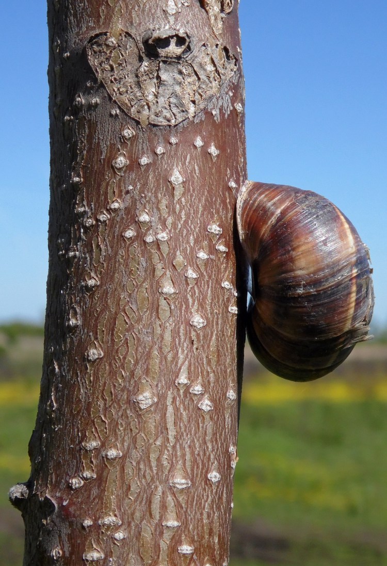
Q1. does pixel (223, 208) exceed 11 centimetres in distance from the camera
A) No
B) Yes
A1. B

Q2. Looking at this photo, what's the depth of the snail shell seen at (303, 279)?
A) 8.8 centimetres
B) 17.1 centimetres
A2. B

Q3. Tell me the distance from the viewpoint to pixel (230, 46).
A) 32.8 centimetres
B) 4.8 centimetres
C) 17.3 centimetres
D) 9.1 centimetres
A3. C

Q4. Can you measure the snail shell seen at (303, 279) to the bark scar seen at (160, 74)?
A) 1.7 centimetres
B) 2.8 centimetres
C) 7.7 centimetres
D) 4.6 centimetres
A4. D

